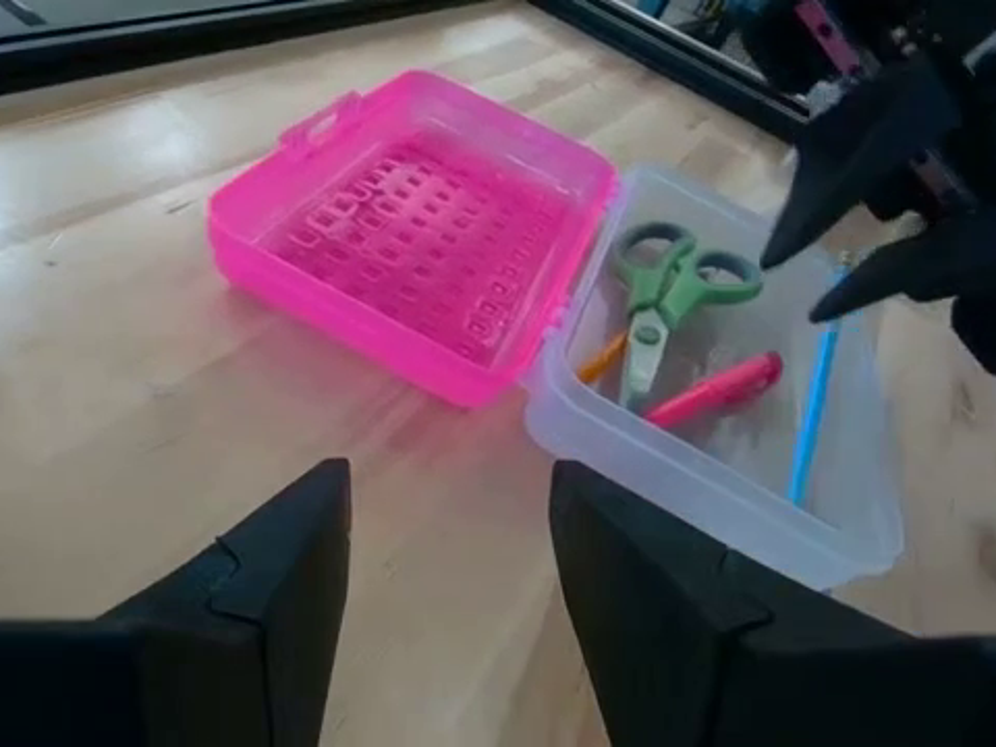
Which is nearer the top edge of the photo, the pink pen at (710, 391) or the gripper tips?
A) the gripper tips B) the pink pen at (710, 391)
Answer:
B) the pink pen at (710, 391)
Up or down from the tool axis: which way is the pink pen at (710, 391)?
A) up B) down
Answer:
B) down
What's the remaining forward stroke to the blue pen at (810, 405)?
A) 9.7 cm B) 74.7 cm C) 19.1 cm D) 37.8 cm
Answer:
C) 19.1 cm
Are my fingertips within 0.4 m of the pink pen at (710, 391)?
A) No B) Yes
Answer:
B) Yes
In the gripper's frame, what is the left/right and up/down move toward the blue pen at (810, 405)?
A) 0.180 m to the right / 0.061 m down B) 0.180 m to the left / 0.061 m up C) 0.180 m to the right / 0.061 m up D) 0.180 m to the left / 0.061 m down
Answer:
A) 0.180 m to the right / 0.061 m down
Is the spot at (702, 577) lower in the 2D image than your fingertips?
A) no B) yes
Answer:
B) yes
